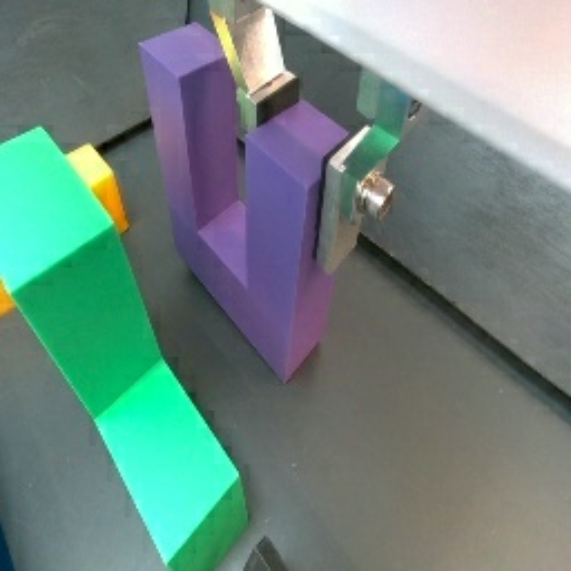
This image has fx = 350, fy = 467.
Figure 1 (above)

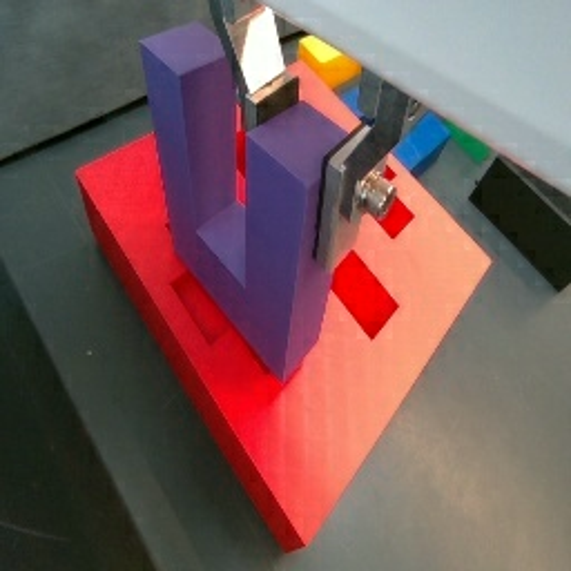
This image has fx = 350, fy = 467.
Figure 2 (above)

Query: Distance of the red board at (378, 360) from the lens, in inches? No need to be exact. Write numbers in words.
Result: Nine inches.
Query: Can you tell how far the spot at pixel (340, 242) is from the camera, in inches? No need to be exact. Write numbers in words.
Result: Five inches.
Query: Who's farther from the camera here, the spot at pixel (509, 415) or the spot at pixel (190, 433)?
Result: The spot at pixel (509, 415).
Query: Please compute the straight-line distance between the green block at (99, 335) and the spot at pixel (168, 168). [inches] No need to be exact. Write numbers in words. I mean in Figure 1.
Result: Four inches.
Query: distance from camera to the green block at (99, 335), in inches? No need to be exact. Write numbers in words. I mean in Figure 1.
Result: Five inches.
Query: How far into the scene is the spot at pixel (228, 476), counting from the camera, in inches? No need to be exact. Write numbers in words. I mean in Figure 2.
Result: Nine inches.
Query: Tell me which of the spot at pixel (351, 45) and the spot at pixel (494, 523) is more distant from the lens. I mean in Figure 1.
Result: The spot at pixel (494, 523).
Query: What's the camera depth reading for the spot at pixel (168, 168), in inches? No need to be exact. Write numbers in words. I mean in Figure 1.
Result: Eight inches.
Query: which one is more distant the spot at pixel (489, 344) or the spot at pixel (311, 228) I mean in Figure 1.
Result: The spot at pixel (489, 344).
